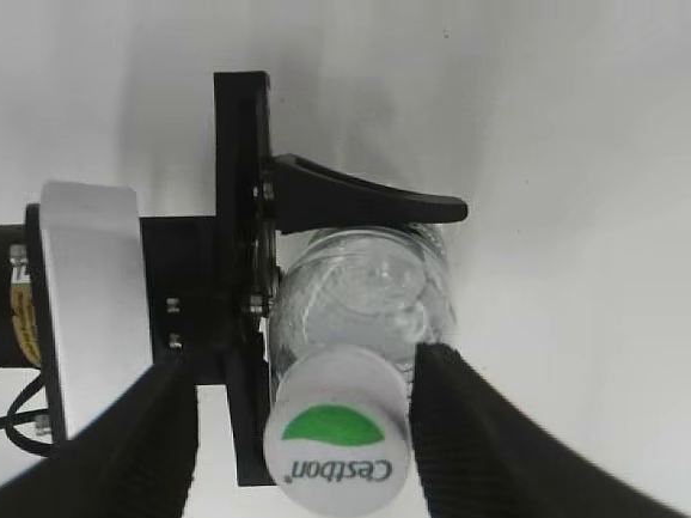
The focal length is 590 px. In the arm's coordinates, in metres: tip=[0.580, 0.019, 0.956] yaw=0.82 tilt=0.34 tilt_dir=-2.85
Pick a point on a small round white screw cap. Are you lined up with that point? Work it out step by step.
Small round white screw cap: pixel (338, 449)
Going straight down, the gripper lands at: (316, 371)
Error right in the image: about 0.007 m
Error up in the image: about -0.013 m
Image right, in the arm's axes = (cos(yaw), sin(yaw)) = (cos(0.82), sin(0.82)) = (0.682, 0.731)
Image up, in the arm's axes = (-sin(yaw), cos(yaw)) = (-0.731, 0.682)
Move = error right * image right + error up * image up = 0.007 * (0.682, 0.731) + (-0.013) * (-0.731, 0.682) = (0.014, -0.004) m
New position = tip + move = (0.580, 0.019) + (0.014, -0.004) = (0.594, 0.015) m
Length of the move = sqrt(0.014^2 + (-0.004)^2) = 0.015 m
Lined up (within 0.02 m)? 0.015 < 0.02, so yes
